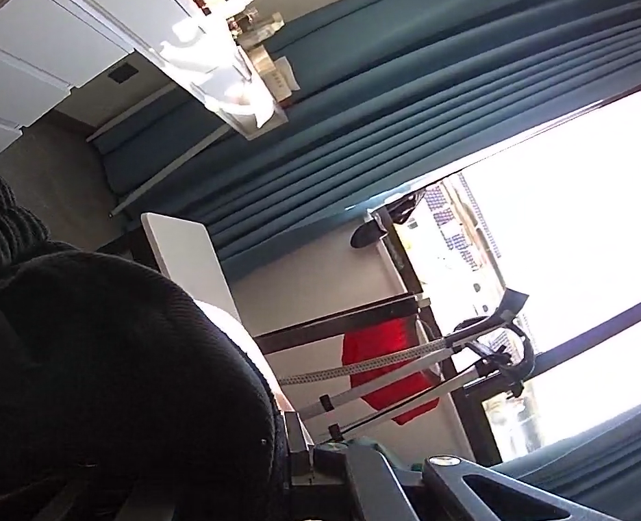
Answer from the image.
Find the distance between the surface at (341, 137) and the surface at (46, 97). Round it. Say it as you would aloud.
Answer:
one hundred twelve centimetres
Find the distance between the surface at (198, 91) and the surface at (311, 10). Round it. Say it as you would aloud.
Answer:
eighty centimetres
Find the distance between the surface at (194, 5) and the surface at (639, 348). Round it. Say it as you would aloud.
Answer:
two hundred three centimetres
What's the distance to the surface at (194, 5) from the camera position? Round it. Say it as you would aloud.
Answer:
one hundred eight centimetres
Checking: how far is the surface at (311, 10) from my camera right now? Round it. Say it as you would aloud.
Answer:
one hundred ninety centimetres
Which is the closer of the two, the surface at (66, 126) or the surface at (46, 97)?
Answer:
the surface at (46, 97)
Could you check if the surface at (198, 91) is closer to the camera than 250 centimetres? (Y/N)
Answer:
Y
Is the surface at (341, 137) in excess of 100 centimetres from the lens? (Y/N)
Answer:
Y
